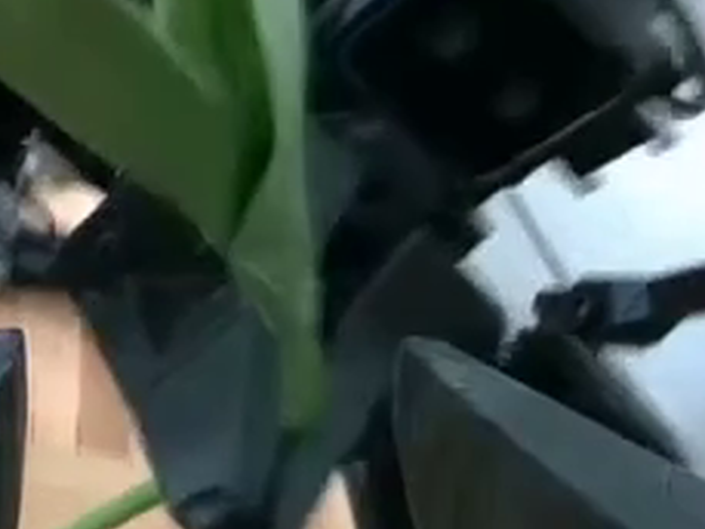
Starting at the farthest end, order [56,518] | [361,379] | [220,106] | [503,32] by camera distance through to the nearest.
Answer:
1. [56,518]
2. [503,32]
3. [361,379]
4. [220,106]

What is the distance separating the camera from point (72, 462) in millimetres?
528

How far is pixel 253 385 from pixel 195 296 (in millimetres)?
28

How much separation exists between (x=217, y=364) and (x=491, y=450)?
0.235 ft

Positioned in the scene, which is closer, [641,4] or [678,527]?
[678,527]

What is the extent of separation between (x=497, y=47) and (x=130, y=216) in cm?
7.8

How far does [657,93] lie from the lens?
0.676 ft

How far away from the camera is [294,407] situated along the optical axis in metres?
0.146

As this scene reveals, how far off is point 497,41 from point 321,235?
2.10 inches

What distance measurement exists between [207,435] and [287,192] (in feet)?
0.142

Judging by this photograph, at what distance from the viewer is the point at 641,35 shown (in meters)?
0.201

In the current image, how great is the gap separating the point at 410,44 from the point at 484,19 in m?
0.015

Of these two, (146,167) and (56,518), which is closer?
(146,167)

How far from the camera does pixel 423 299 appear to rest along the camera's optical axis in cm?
19.1

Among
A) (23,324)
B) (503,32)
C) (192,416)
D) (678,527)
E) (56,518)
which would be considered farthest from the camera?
(23,324)

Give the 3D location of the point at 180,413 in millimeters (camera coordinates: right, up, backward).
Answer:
(-26, -23, -151)

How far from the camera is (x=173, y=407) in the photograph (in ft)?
0.503

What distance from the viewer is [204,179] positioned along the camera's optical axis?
0.367 feet

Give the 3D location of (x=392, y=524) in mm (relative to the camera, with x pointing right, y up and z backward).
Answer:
(8, -57, -231)

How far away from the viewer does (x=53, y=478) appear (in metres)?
0.515

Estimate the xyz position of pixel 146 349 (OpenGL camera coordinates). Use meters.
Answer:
(-0.035, -0.015, -0.168)

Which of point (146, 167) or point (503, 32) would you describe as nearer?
point (146, 167)

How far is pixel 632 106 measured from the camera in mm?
204
